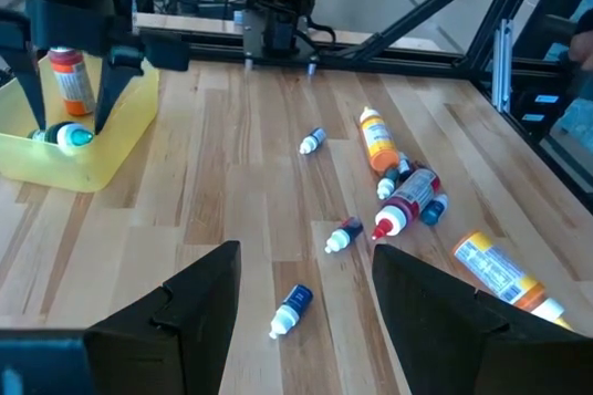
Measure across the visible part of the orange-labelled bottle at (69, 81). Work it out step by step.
Real size ≈ 3.3 cm
Opposite edges: (59, 84), (88, 77)
Apparent size = √((88 - 59)² + (84 - 77)²) = 30 px
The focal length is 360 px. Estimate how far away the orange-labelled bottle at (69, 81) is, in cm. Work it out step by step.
Distance = focal length · real size / apparent size = 360 · 3.3 / 30 = 39.6 cm
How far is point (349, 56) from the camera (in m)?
0.63
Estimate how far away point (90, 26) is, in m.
0.25
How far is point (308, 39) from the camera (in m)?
0.63
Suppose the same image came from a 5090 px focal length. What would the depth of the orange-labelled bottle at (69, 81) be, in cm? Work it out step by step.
Distance = focal length · real size / apparent size = 5090 · 3.3 / 30 = 559.9 cm
